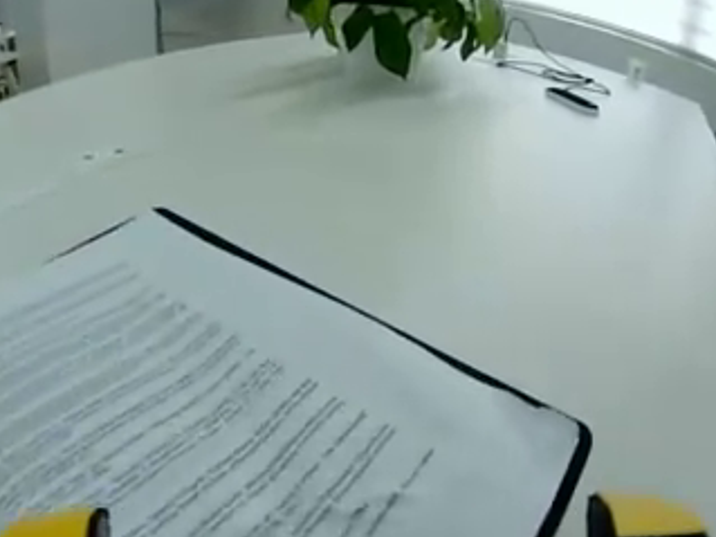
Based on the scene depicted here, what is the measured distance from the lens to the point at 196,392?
18.3 centimetres

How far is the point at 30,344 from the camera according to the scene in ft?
0.637

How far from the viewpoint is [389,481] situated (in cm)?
15.4

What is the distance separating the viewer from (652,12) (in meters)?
1.588

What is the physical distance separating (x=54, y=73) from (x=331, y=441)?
2.728m

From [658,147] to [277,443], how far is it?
0.728 metres

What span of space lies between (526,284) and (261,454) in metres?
0.193

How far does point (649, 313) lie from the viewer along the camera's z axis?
266 mm

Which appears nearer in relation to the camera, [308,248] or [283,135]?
[308,248]

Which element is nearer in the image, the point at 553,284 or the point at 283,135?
the point at 553,284

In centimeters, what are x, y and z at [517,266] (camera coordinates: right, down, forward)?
(10.4, -0.2, 29.8)

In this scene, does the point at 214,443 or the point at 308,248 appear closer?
the point at 214,443

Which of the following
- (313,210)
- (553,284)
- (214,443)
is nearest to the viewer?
(214,443)

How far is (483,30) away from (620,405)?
0.701 m

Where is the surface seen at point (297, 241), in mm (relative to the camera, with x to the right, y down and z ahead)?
(-39, -18, 305)

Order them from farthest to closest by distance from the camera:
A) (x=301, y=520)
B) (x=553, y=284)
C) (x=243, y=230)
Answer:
1. (x=243, y=230)
2. (x=553, y=284)
3. (x=301, y=520)

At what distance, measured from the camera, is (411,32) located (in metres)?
0.653

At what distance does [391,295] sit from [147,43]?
9.711 feet

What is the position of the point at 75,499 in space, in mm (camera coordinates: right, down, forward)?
(-102, 83, 134)

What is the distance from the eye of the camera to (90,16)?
2069mm

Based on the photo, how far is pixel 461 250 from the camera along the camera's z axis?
30.8cm

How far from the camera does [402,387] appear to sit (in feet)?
0.629

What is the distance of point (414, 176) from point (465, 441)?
0.904 ft
